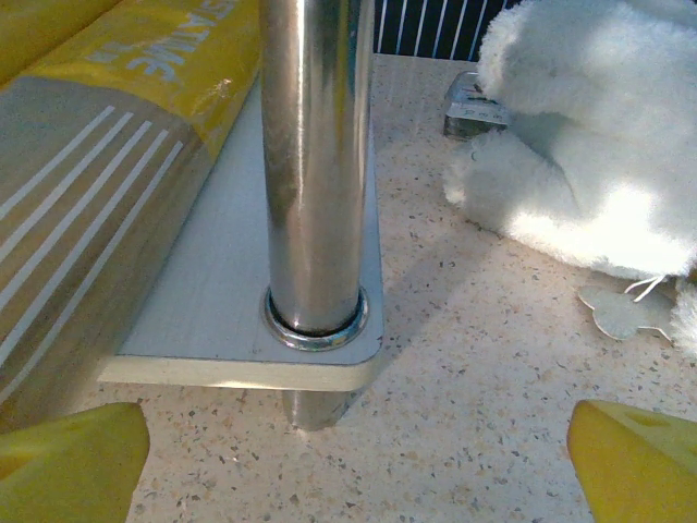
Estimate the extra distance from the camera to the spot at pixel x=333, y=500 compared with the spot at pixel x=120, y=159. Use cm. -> The spot at pixel x=333, y=500 is farther from the camera than the spot at pixel x=120, y=159 by 3.4 centimetres.
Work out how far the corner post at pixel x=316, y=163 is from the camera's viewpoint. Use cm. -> Measured from the camera, the corner post at pixel x=316, y=163 is 8.2 centimetres away.
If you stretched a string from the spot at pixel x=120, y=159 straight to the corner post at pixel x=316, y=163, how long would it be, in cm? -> The segment joining the spot at pixel x=120, y=159 and the corner post at pixel x=316, y=163 has a length of 6.7 centimetres.
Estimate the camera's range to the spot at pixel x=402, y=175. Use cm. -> The camera is separated from the spot at pixel x=402, y=175 by 28.4 centimetres.
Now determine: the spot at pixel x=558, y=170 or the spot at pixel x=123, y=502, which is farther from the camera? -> Of the spot at pixel x=558, y=170 and the spot at pixel x=123, y=502, the one sitting further away is the spot at pixel x=558, y=170.
